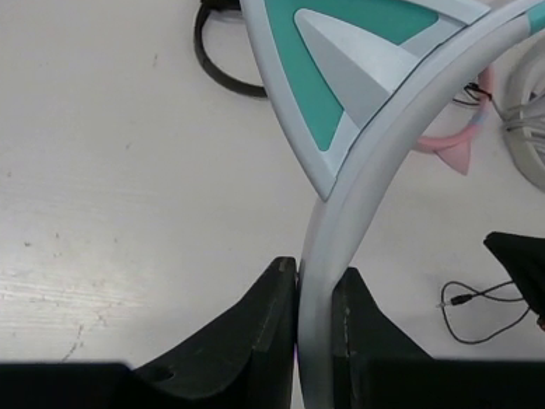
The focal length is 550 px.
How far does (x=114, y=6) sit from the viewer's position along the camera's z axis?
611 millimetres

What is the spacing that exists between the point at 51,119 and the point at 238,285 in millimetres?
245

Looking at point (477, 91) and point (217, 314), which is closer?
point (217, 314)

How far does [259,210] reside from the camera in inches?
23.57

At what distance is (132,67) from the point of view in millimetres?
600

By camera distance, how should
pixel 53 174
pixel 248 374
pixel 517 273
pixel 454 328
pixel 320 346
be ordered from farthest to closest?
pixel 454 328 → pixel 53 174 → pixel 517 273 → pixel 320 346 → pixel 248 374

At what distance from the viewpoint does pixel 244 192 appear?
599 mm

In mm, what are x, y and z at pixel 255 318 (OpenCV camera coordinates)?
(-3, 21, 102)

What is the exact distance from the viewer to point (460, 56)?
0.10 metres

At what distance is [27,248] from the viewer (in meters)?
0.53

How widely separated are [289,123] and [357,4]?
26 mm

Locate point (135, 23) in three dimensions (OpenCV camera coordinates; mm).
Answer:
(-146, -195, 613)

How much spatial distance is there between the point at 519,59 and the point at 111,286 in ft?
2.02

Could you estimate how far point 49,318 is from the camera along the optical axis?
521mm

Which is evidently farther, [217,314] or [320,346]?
[217,314]

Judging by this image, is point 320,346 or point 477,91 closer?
point 320,346

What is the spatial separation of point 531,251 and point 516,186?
28.7 centimetres

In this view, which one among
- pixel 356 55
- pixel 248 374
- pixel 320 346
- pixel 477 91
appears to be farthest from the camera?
pixel 477 91

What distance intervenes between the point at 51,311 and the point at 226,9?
369 mm

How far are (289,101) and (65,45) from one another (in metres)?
0.54

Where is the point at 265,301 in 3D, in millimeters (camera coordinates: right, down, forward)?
(-1, 20, 112)

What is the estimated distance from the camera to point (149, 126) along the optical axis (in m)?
0.59

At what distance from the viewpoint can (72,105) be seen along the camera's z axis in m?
0.57
